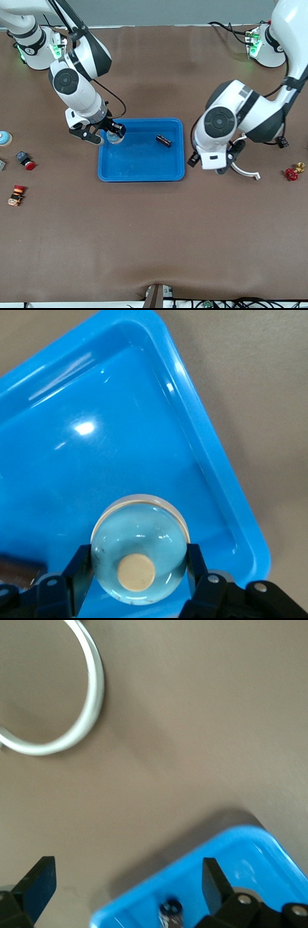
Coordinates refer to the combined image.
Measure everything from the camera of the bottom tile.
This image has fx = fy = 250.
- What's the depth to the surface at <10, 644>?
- 0.282 metres
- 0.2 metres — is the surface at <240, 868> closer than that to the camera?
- no
